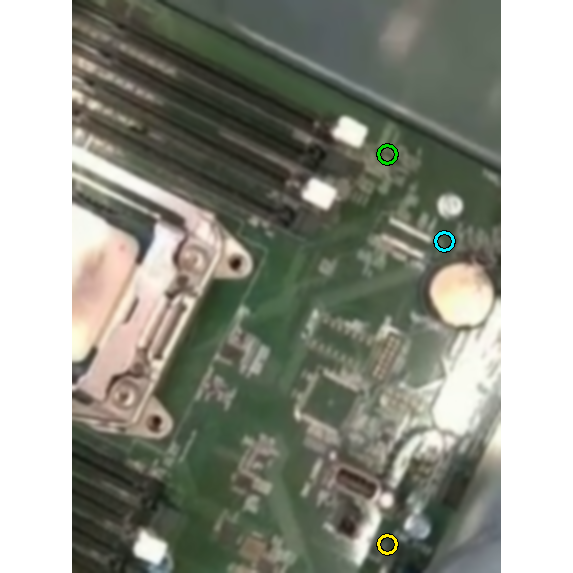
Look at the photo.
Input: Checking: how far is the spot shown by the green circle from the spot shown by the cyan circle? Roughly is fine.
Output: About 33 mm
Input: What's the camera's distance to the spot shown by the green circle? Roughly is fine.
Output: About 247 mm
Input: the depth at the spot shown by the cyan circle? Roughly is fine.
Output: About 249 mm
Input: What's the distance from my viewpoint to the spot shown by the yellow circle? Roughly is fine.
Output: About 252 mm
